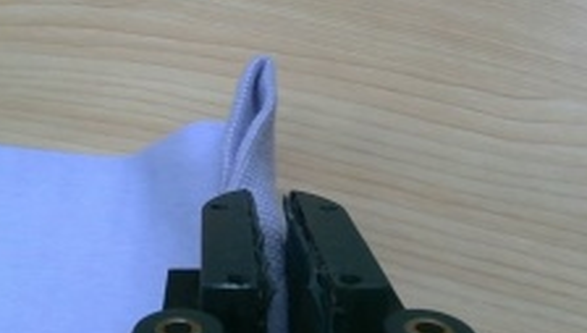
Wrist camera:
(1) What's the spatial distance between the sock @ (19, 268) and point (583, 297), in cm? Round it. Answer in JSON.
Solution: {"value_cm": 15}
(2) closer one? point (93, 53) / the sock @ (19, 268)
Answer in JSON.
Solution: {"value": "sock @ (19, 268)"}
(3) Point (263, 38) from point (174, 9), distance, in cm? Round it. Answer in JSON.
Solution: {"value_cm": 4}
